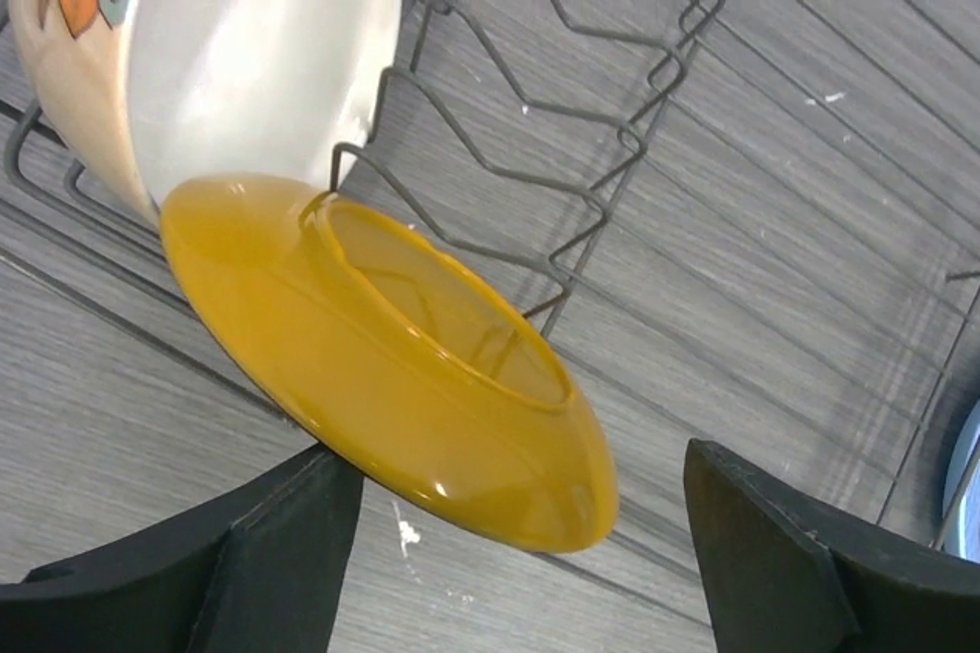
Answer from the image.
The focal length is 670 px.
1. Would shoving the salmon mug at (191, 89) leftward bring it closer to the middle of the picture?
No
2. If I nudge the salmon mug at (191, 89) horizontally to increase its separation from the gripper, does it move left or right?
Left
